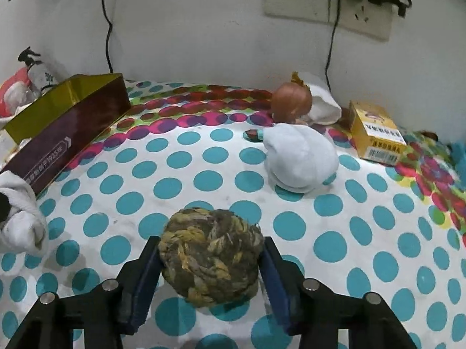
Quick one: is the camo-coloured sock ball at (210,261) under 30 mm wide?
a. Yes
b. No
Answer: b
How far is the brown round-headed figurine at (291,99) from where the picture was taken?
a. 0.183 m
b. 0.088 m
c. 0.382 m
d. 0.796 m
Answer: a
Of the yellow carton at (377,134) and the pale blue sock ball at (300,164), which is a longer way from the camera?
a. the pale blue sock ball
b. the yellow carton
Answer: b
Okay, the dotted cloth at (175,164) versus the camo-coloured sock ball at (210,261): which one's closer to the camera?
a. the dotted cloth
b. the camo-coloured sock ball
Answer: b
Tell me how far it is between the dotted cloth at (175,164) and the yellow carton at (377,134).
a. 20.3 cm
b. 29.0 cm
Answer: a
